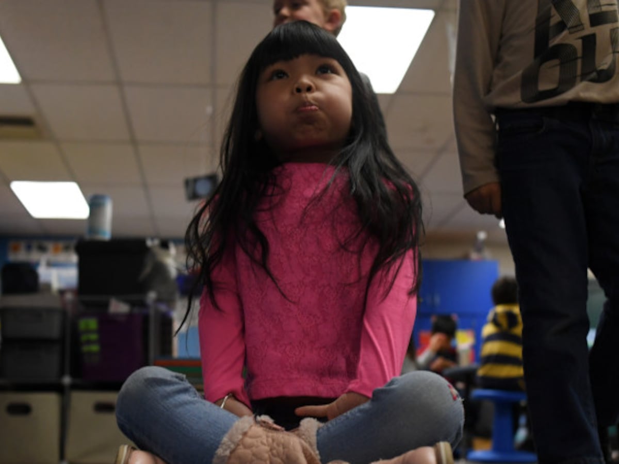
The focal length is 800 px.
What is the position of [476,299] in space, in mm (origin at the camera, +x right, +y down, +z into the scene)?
(1706, 686, 8084)

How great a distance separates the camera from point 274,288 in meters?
1.13

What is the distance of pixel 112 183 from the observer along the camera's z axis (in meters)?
6.62

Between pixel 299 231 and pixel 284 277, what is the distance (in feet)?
0.24

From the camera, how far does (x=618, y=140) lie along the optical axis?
126 centimetres

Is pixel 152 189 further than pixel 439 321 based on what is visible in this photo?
Yes

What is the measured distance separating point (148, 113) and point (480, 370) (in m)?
2.80

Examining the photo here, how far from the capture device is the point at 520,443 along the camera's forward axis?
4084mm

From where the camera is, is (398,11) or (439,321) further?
(439,321)

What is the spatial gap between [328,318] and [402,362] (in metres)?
0.12

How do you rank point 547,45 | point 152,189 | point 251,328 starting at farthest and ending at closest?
point 152,189
point 547,45
point 251,328

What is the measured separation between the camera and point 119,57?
4.37m

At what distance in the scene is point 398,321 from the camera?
107 cm

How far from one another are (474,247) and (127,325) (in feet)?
18.1

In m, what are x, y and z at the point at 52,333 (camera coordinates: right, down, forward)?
(-1.22, 0.48, 3.84)

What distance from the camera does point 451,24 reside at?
3.93 meters

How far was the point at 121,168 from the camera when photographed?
6260 mm

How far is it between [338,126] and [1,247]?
781cm

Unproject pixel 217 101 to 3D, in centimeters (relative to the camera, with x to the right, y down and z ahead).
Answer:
(-57, -81, 502)

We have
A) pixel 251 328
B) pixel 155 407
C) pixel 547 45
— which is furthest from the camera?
pixel 547 45

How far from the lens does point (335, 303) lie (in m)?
1.12

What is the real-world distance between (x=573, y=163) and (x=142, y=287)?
293 centimetres

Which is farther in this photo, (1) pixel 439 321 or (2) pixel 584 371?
(1) pixel 439 321
